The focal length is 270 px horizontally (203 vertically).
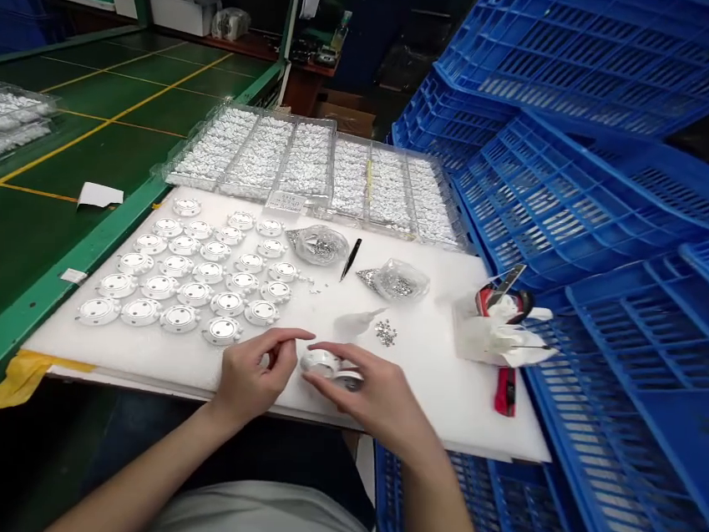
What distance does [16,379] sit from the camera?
173mm

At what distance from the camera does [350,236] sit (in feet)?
1.61

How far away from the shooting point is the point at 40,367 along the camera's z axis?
183mm

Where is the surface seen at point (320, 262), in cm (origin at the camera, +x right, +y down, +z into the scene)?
(-5.1, -0.7, 39.9)

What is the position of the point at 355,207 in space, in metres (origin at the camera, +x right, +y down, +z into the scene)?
(-0.005, -0.162, 0.587)

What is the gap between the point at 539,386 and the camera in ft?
1.73

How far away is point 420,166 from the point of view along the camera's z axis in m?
0.87

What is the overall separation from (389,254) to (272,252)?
0.690ft

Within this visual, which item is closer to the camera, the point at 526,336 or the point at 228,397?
the point at 228,397

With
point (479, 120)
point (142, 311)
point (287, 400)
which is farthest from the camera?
point (479, 120)

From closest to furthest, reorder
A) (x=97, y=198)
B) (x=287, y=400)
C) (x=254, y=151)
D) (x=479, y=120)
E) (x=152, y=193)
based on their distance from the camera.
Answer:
(x=287, y=400), (x=97, y=198), (x=152, y=193), (x=254, y=151), (x=479, y=120)

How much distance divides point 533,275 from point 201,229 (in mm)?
609

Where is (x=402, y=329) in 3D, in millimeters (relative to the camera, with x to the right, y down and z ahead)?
(59, 115, 395)

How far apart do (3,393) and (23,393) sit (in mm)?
22

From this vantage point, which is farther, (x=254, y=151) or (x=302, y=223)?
(x=254, y=151)

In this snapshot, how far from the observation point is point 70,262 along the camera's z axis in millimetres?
255

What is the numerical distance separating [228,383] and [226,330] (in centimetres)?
7.9

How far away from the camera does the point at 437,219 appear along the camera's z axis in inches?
26.85

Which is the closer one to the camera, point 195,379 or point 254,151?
point 195,379

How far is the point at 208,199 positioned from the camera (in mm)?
414

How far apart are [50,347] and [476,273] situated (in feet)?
2.10

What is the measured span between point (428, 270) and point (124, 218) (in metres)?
0.51

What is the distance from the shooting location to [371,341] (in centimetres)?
36.4
